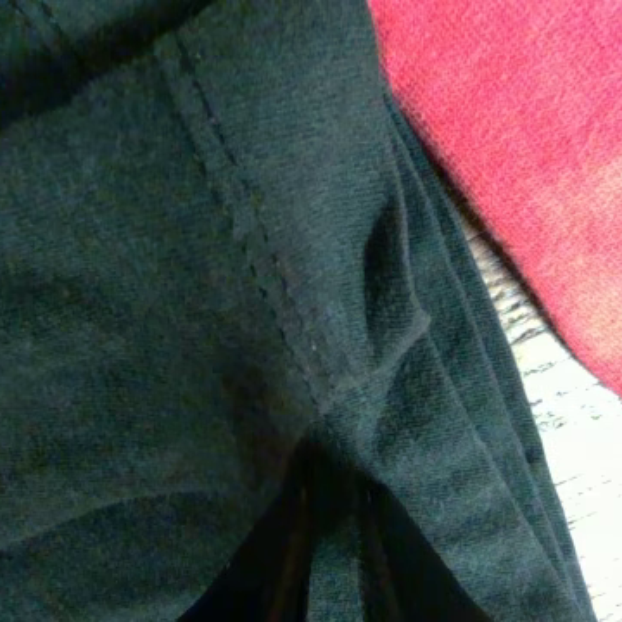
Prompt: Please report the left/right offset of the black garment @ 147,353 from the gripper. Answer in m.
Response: Left by 0.028 meters

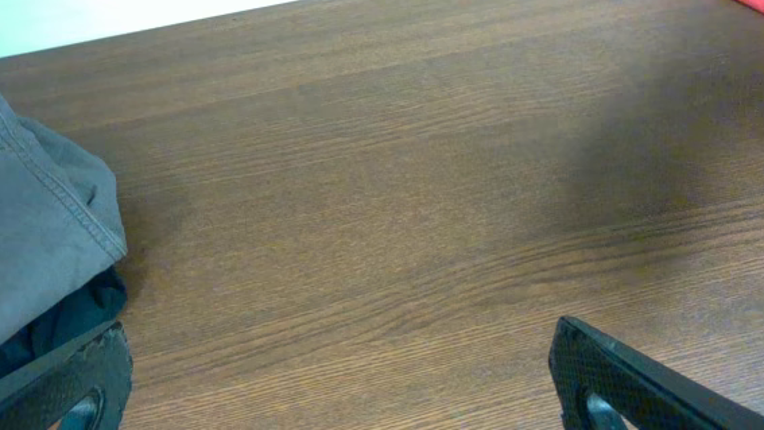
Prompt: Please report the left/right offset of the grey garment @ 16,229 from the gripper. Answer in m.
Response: Left by 0.226 meters

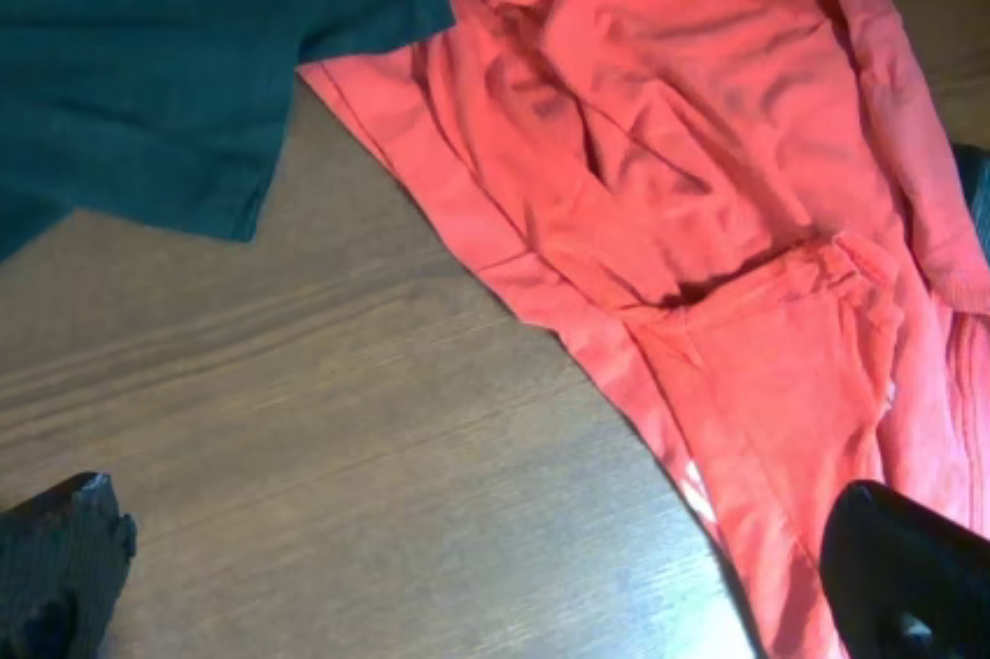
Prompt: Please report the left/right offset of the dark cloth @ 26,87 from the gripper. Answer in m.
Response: Left by 0.239 meters

